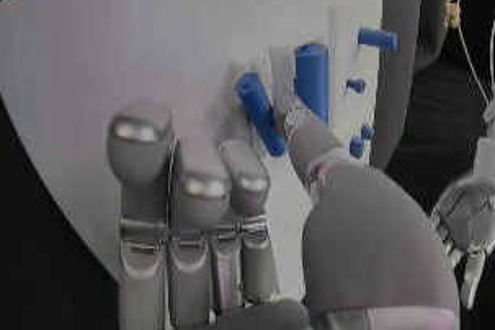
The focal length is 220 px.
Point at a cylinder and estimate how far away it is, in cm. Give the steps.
Pixel: (312, 75)
Endpoints: (294, 82), (329, 82)
Span in pixels = 329 - 294 = 35 px
True span ≈ 2.4 cm
Distance = focal length × true span / span in pixels = 220 × 2.4 / 35 = 15.1 cm
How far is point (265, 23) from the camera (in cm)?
12.8
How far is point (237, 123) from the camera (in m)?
0.137
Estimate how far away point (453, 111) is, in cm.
152.7
